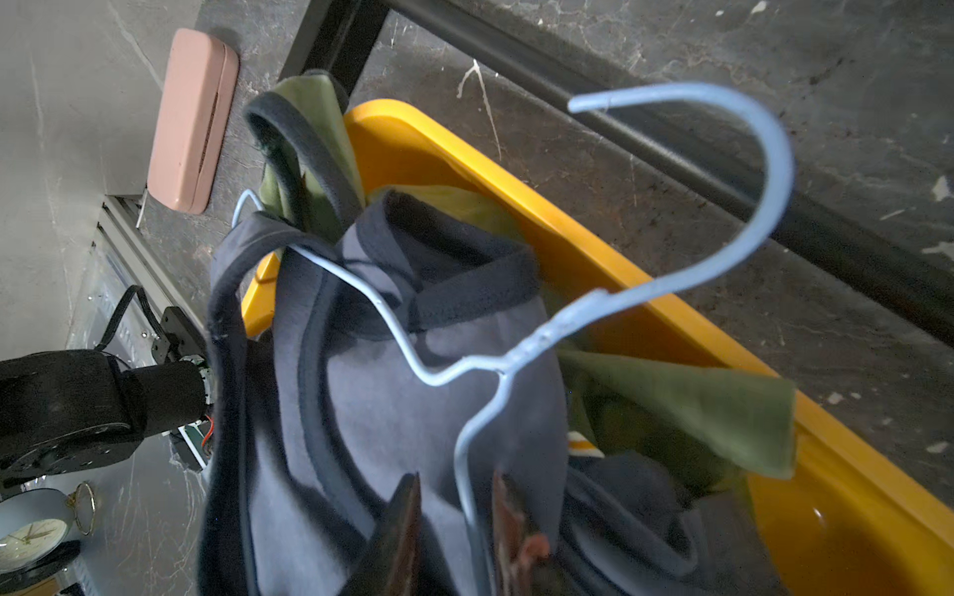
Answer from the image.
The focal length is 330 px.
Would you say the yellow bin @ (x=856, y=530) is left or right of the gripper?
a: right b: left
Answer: a
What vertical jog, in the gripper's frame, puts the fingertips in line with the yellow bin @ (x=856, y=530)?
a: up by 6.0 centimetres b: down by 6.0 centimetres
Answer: b
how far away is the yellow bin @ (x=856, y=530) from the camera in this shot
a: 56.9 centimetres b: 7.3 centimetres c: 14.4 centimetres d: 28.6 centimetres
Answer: c
